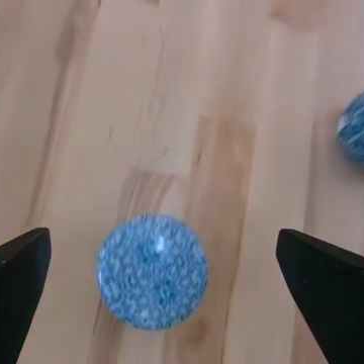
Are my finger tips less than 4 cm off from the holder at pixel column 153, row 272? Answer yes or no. No.
